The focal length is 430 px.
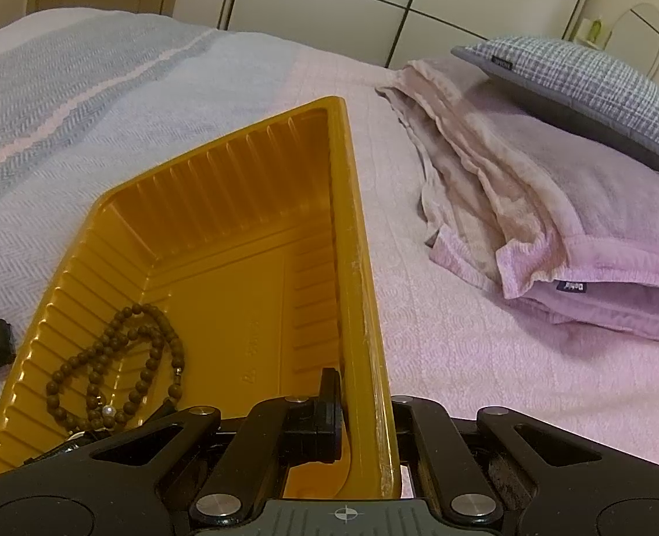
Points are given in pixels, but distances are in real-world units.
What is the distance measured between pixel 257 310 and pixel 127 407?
0.315 feet

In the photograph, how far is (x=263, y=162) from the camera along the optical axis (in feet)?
0.951

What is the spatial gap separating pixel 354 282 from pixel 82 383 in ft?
0.616

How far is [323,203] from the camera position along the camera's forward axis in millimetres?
295

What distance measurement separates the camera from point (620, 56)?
1.528m

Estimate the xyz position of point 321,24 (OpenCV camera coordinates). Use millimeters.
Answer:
(-50, -1220, 1939)

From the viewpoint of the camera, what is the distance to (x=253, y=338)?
0.769 feet

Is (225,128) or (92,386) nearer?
(92,386)

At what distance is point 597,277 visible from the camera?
350 millimetres

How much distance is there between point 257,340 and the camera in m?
0.232

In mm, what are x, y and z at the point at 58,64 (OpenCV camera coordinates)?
(-485, -363, 606)

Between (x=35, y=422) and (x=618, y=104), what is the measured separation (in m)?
0.689

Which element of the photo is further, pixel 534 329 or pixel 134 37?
pixel 134 37

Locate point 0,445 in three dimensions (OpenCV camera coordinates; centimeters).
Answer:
(-16.6, 8.8, 15.9)

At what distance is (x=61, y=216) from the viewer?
306 millimetres

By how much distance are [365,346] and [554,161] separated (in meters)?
0.397

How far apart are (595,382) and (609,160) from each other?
246 mm

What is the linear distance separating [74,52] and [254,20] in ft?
4.893

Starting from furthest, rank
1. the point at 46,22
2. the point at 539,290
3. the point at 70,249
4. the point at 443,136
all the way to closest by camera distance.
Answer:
the point at 46,22, the point at 443,136, the point at 539,290, the point at 70,249

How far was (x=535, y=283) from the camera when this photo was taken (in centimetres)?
38.0

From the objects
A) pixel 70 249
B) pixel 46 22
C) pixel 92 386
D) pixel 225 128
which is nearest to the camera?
pixel 92 386

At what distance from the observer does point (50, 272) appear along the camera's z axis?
0.268 m

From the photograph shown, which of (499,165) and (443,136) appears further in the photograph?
(443,136)
